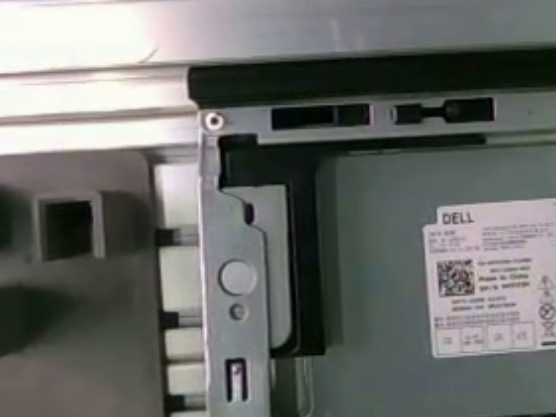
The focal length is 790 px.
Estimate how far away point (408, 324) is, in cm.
22.1
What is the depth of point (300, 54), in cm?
38.1
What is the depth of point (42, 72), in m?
0.38
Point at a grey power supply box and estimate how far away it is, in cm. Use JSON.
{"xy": [545, 280], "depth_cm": 22.2}
